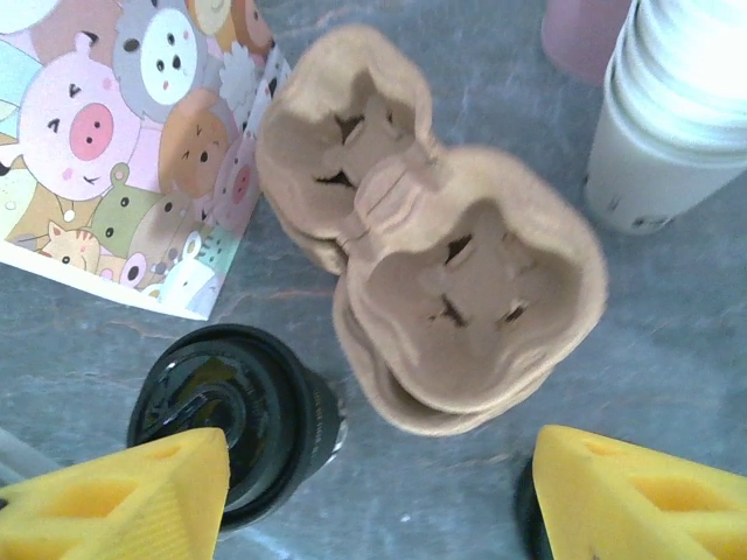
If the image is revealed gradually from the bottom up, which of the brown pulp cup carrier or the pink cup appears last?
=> the pink cup
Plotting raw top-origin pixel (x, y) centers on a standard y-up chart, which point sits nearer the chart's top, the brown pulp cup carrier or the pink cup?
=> the brown pulp cup carrier
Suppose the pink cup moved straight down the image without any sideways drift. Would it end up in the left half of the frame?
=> no
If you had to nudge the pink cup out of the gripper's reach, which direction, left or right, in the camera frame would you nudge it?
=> right
